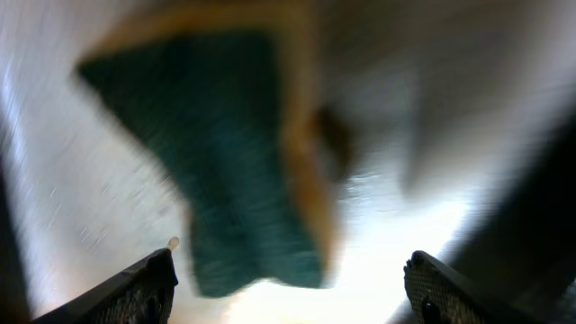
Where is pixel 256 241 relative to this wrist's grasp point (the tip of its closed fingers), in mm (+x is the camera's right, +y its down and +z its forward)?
(-10, -6, 6)

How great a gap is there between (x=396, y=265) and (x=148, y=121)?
118mm

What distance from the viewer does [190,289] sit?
0.144m

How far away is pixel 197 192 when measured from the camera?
97 mm

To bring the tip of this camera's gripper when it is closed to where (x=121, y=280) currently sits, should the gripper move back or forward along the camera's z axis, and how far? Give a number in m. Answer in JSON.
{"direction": "back", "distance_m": 0.025}

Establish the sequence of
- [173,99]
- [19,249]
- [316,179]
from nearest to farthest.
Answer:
1. [173,99]
2. [316,179]
3. [19,249]

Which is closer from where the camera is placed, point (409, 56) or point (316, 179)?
point (409, 56)

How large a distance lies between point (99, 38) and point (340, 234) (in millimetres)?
109

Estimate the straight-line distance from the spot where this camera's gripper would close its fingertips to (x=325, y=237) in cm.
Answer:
3.3

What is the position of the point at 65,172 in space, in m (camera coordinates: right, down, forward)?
(-0.085, 0.004, 0.109)

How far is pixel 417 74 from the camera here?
8.9cm

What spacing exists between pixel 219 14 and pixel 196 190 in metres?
0.054

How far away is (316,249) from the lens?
104 mm

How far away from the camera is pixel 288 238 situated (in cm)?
10.1

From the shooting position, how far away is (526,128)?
0.319ft

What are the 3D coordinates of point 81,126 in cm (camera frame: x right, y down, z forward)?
(-7.2, -1.2, 10.0)

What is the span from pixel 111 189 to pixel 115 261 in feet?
0.140

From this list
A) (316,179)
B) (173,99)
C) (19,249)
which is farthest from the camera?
(19,249)

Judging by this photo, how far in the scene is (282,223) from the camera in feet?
0.324

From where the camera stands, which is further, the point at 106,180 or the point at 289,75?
the point at 106,180

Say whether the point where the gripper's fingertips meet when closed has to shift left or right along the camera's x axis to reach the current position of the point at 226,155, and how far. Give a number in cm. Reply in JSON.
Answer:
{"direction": "left", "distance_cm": 1.8}

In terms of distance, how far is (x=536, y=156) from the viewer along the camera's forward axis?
0.102 m

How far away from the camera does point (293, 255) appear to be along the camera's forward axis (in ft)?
0.339

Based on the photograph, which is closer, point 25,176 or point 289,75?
point 289,75

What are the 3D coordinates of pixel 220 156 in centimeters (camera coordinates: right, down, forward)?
(-2.1, -0.2, 9.0)

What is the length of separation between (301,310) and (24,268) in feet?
0.444

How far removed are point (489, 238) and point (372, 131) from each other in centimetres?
7.4
